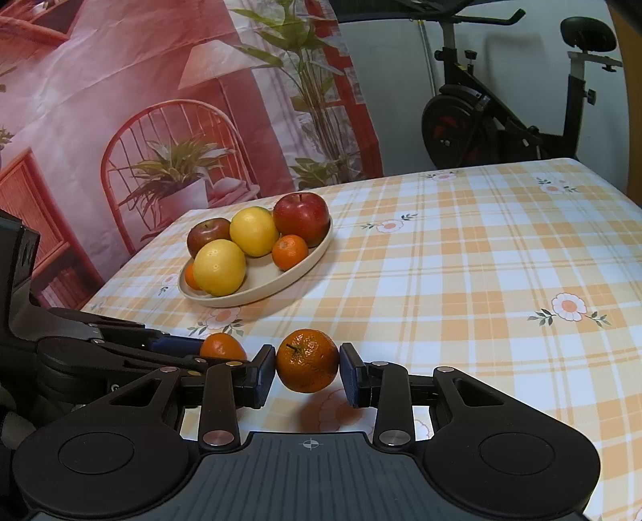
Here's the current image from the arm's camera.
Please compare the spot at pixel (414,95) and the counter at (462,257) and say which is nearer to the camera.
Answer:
the counter at (462,257)
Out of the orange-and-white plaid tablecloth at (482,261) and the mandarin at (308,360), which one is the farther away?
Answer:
the orange-and-white plaid tablecloth
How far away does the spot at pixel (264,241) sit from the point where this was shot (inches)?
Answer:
13 inches
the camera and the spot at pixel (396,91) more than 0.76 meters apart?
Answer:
yes
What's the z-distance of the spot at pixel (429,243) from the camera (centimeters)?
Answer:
28 centimeters
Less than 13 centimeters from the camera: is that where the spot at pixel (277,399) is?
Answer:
no
